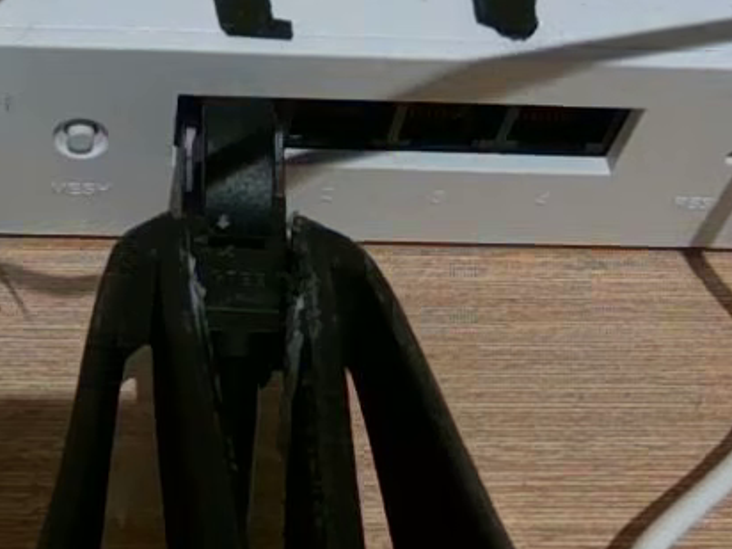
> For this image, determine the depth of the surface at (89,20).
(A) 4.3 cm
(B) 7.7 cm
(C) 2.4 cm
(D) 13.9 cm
D
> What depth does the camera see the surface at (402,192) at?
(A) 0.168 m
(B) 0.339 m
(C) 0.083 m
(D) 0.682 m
A
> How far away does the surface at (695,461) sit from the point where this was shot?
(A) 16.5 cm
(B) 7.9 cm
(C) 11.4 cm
A
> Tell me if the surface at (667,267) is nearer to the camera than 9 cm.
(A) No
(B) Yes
A
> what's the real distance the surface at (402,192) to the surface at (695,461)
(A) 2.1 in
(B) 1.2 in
A
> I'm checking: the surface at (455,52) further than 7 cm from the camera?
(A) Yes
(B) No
A
